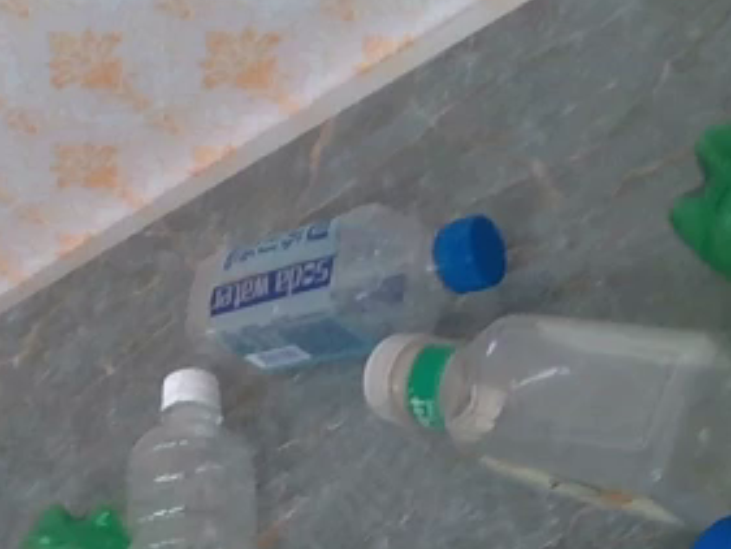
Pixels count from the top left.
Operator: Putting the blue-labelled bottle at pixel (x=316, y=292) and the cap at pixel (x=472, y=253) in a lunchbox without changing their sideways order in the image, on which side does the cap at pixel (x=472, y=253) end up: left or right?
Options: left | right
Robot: right
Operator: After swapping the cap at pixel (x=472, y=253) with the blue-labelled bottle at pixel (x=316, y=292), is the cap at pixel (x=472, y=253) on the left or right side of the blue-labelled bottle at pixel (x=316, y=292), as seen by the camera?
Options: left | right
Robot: left
